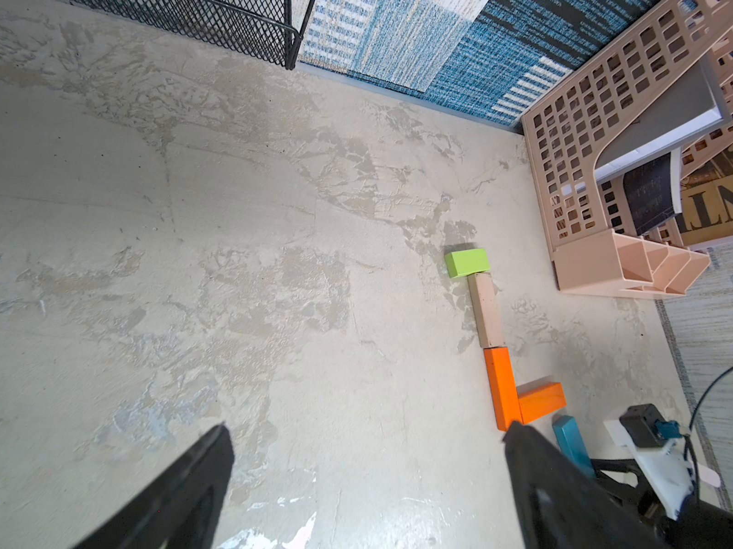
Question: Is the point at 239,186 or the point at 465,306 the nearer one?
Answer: The point at 239,186

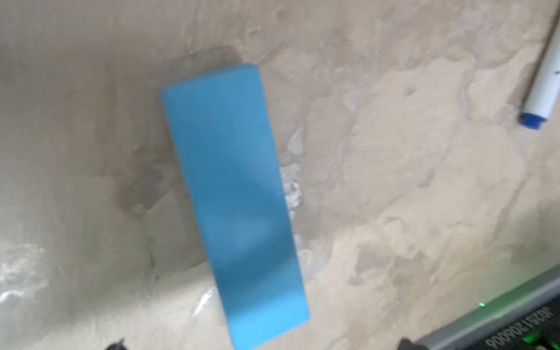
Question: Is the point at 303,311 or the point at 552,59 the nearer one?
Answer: The point at 303,311

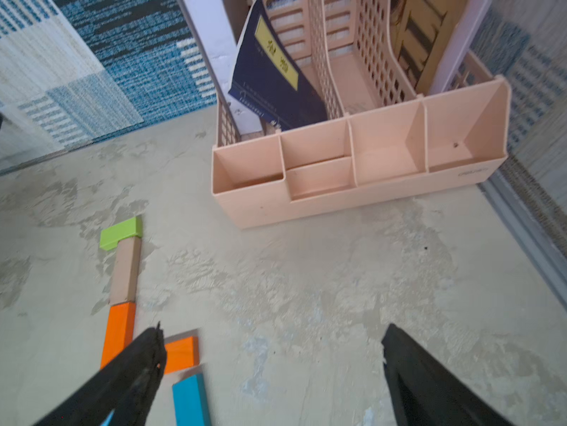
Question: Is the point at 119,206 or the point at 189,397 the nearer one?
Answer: The point at 189,397

